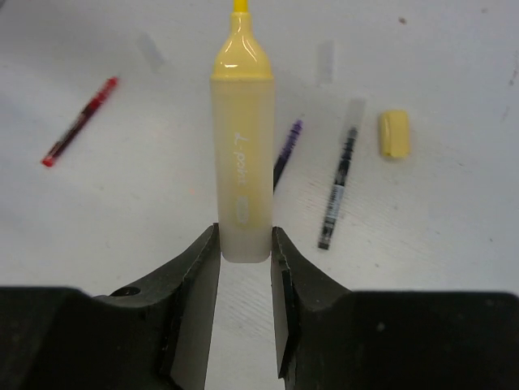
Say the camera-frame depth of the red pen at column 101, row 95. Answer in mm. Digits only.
327
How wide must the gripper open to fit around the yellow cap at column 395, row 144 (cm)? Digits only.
2.3
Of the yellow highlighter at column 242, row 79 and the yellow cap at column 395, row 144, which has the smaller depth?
yellow highlighter
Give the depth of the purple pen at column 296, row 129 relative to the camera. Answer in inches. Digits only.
11.7
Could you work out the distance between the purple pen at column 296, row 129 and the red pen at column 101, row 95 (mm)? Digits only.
205
